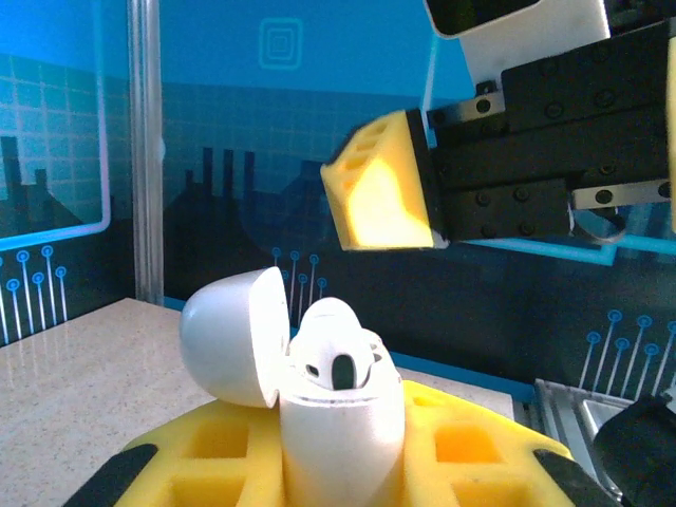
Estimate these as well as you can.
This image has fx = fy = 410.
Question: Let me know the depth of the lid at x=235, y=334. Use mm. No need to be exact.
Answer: 60 millimeters

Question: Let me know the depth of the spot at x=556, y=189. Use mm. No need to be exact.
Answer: 160 millimeters

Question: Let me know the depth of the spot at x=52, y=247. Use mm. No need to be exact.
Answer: 640 millimeters

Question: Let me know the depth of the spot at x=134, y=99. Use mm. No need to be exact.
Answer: 729 millimeters

